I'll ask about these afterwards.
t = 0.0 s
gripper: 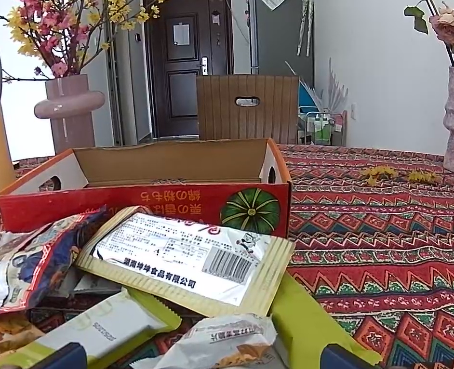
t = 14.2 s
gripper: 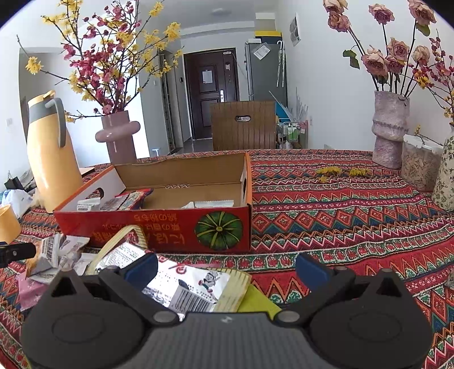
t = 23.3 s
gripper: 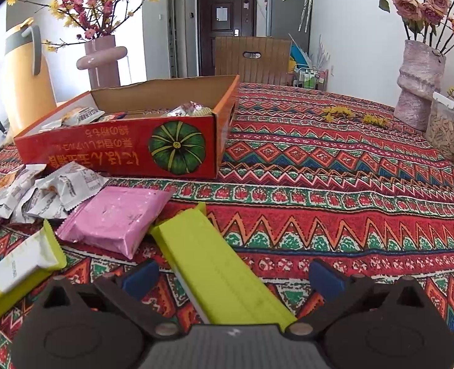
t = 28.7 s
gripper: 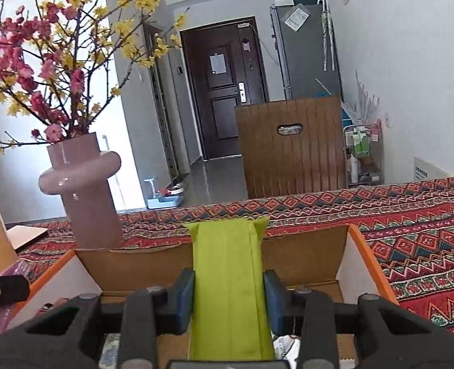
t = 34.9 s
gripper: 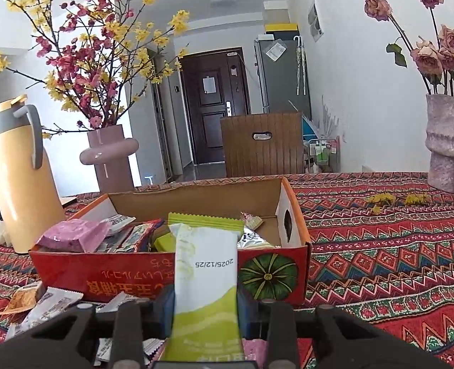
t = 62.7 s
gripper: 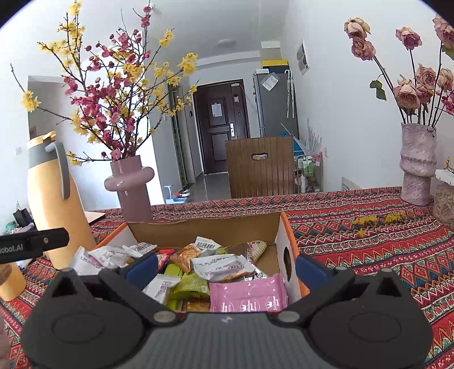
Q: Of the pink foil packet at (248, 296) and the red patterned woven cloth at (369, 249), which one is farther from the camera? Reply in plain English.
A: Between the red patterned woven cloth at (369, 249) and the pink foil packet at (248, 296), the greater distance from the camera belongs to the red patterned woven cloth.
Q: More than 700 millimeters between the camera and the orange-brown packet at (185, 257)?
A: no
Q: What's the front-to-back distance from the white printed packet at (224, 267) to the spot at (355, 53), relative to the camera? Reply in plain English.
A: With the white printed packet at (224, 267) set to zero depth, the spot at (355, 53) sits at 104 millimeters.
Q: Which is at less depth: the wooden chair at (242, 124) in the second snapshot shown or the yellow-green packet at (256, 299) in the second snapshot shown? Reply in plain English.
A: Of the wooden chair at (242, 124) in the second snapshot shown and the yellow-green packet at (256, 299) in the second snapshot shown, the shallower in depth is the yellow-green packet.
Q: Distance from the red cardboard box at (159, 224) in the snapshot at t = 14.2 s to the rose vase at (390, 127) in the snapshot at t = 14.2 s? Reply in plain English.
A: The estimated distance from the red cardboard box at (159, 224) in the snapshot at t = 14.2 s to the rose vase at (390, 127) in the snapshot at t = 14.2 s is 654 millimeters.
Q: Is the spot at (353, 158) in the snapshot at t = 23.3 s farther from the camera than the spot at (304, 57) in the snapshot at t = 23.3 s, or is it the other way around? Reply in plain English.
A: Of the spot at (353, 158) in the snapshot at t = 23.3 s and the spot at (304, 57) in the snapshot at t = 23.3 s, the camera is farther from the spot at (304, 57) in the snapshot at t = 23.3 s.
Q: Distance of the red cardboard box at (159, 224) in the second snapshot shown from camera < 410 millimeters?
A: yes
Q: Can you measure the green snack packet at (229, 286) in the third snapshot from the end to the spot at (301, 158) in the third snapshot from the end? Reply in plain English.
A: The vector from the green snack packet at (229, 286) in the third snapshot from the end to the spot at (301, 158) in the third snapshot from the end has a length of 1038 millimeters.
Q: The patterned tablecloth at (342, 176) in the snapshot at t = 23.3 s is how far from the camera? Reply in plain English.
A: The patterned tablecloth at (342, 176) in the snapshot at t = 23.3 s is at a depth of 245 millimeters.
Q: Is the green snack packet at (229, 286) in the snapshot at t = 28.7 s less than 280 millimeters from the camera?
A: yes
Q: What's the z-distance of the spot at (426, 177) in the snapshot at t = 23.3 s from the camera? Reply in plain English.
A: Seen from the camera, the spot at (426, 177) in the snapshot at t = 23.3 s lies at a depth of 249 millimeters.
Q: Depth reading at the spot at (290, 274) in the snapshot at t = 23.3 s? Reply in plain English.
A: Seen from the camera, the spot at (290, 274) in the snapshot at t = 23.3 s lies at a depth of 145 millimeters.
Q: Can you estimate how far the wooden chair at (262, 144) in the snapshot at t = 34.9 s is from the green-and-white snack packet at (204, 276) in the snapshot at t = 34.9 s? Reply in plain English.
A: The green-and-white snack packet at (204, 276) in the snapshot at t = 34.9 s and the wooden chair at (262, 144) in the snapshot at t = 34.9 s are 1171 millimeters apart.
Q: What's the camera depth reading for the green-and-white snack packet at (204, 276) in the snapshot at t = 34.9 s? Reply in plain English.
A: Looking through the camera, the green-and-white snack packet at (204, 276) in the snapshot at t = 34.9 s is about 122 millimeters away.
